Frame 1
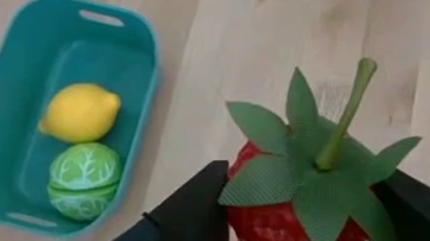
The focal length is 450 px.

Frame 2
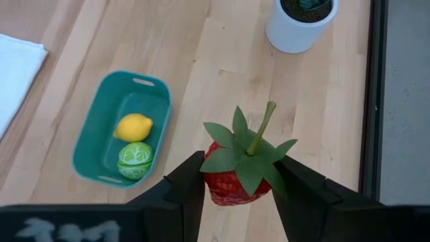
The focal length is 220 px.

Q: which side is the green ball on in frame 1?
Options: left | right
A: left
